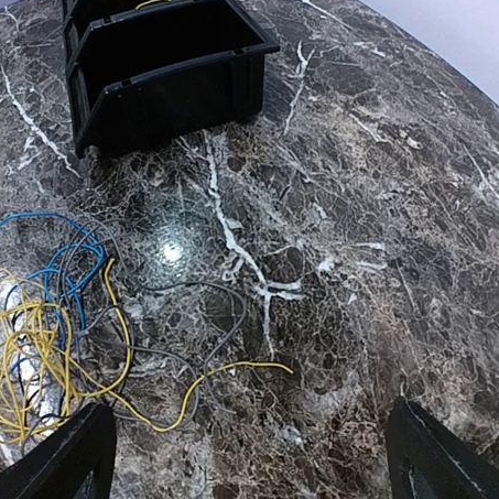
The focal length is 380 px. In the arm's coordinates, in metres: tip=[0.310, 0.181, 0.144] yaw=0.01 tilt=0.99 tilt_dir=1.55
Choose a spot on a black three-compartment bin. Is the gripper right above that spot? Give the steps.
Black three-compartment bin: at (165, 53)
Spot straight below the gripper: (240, 434)
Offset right in the image ≈ -0.082 m
Offset up in the image ≈ 0.337 m
Image right, in the arm's axes = (cos(yaw), sin(yaw)) = (cos(0.01), sin(0.01)) = (1.000, 0.010)
Image up, in the arm's axes = (-sin(yaw), cos(yaw)) = (-0.010, 1.000)
Move = offset right · image right + offset up · image up = -0.082 · (1.000, 0.010) + 0.337 · (-0.010, 1.000) = (-0.085, 0.336) m
Target = tip + move = (0.310, 0.181) + (-0.085, 0.336) = (0.225, 0.517) m
Distance to move = √((-0.085)² + 0.336²) = 0.347 m
Lined up (within 0.02 m)? 0.347 ≥ 0.02, so no
